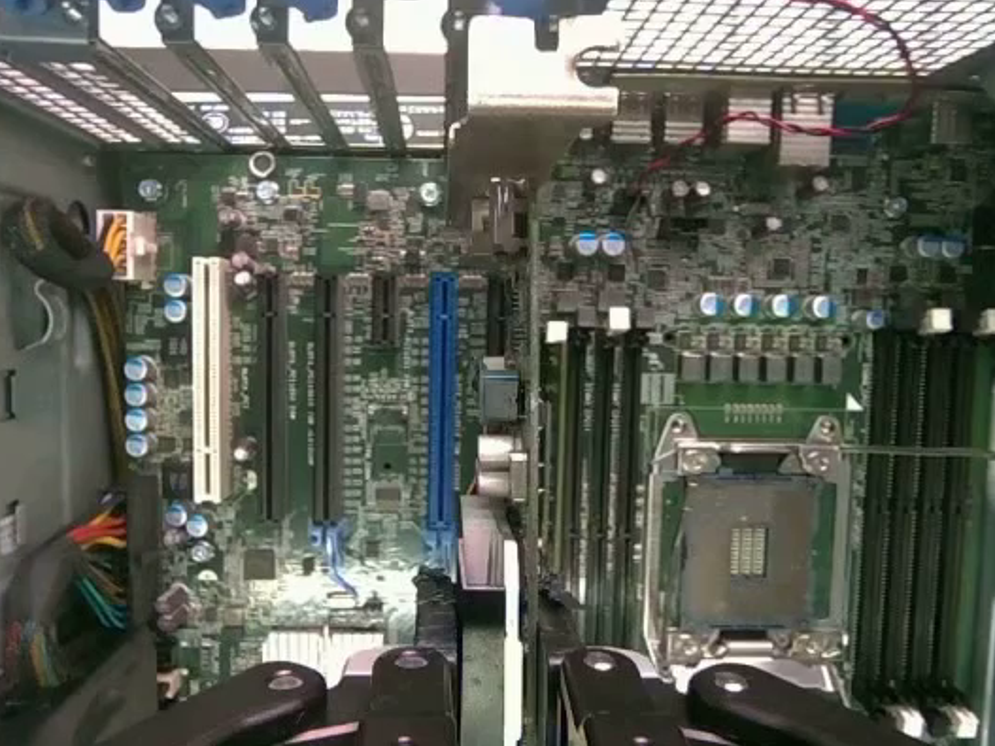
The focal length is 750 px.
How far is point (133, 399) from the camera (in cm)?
26.2
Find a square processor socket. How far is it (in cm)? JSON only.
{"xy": [754, 559], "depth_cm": 27.7}
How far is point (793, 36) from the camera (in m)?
0.20
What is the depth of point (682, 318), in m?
0.27
